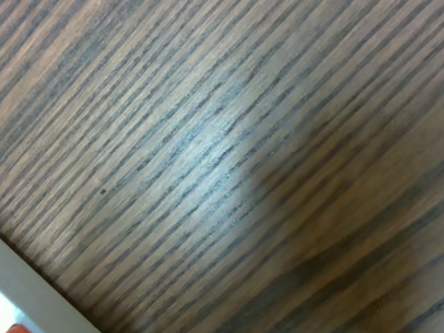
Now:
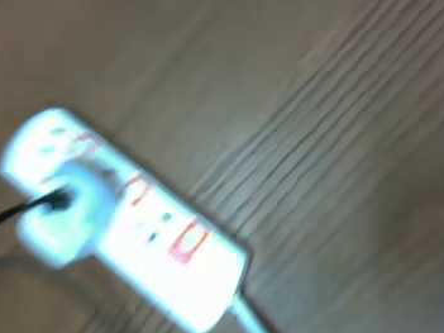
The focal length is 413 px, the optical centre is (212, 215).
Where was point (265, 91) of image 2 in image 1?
[391, 114]
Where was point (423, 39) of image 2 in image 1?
out of view
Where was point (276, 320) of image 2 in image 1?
out of view
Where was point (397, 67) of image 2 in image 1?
out of view
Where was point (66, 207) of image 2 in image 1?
out of view
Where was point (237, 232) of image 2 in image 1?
out of view
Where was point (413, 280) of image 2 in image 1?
out of view
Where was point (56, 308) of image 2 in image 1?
out of view
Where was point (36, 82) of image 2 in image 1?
out of view
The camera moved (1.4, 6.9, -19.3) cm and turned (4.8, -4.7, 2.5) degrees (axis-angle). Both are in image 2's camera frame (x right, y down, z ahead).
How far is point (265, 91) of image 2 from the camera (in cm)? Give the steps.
Same point in image 1: (391, 114)
Lens distortion: small
Corrected for the turn = (391, 114) rotated by (-4.8, 4.7, -2.5) degrees = (425, 138)
Disparity in x = 425 − 265 = 160 px
Pixels from centre = 425 − 212 = 213 px
Depth = (focal length × move right − pixels from centre × move ahead) / disparity = (413 × 1.4 − 213 × (-19.3)) / 160 = (578.2 − (-4110.9)) / 160 = 4689.1 / 160 = 29.3 cm
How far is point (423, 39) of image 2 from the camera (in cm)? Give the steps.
Same point in image 1: out of view, so can't triangulate
Depth by eye ≈ 26.1 cm
